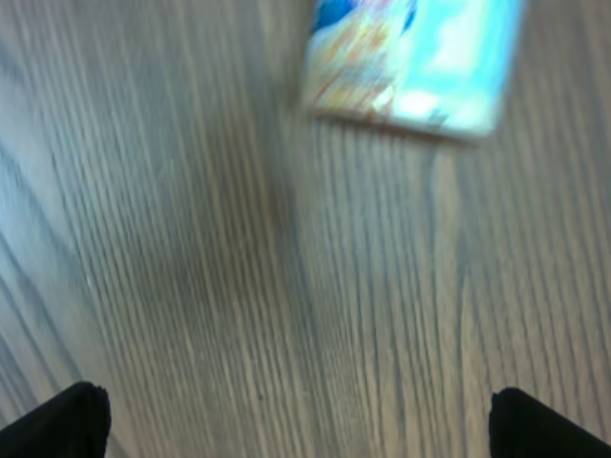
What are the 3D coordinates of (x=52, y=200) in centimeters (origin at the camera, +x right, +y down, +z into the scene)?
(-10.1, -1.2, 19.4)

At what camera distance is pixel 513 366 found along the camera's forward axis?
0.764 feet

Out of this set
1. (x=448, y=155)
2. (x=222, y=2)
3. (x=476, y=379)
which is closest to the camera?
(x=222, y=2)

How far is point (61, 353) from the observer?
205 millimetres

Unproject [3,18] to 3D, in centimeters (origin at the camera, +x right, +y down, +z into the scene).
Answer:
(-11.3, -7.9, 18.1)

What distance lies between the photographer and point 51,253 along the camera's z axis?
7.76 inches

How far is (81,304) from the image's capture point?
0.20 metres

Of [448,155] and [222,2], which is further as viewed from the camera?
[448,155]

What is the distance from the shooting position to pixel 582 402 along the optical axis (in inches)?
9.52

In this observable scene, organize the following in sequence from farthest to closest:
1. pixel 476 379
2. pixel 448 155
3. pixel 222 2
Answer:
1. pixel 476 379
2. pixel 448 155
3. pixel 222 2

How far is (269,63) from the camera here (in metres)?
0.20

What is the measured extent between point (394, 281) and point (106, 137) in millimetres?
136

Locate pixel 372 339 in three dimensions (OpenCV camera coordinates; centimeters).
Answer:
(3.1, 5.1, 22.1)

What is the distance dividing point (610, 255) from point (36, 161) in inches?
10.20

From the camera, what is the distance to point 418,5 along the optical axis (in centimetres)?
13.4

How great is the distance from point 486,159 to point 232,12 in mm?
124

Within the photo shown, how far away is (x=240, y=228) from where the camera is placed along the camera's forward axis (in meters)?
0.20

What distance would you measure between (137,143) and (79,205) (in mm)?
35

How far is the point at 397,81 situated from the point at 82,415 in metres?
0.12

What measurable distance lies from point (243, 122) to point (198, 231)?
0.160ft

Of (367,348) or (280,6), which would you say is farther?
(367,348)

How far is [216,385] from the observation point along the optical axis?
0.21 m
